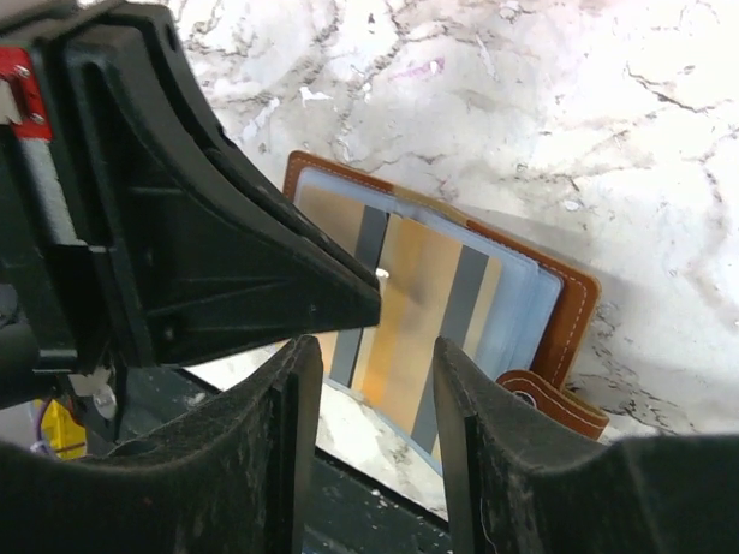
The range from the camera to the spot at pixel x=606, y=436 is 18.8 cm.
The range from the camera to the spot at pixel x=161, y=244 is 16.0 cm.
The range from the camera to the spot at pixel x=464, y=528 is 8.7 cm.
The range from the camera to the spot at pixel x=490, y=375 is 18.4 cm.
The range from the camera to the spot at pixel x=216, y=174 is 15.6 cm.
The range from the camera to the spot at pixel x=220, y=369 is 31.5 cm.
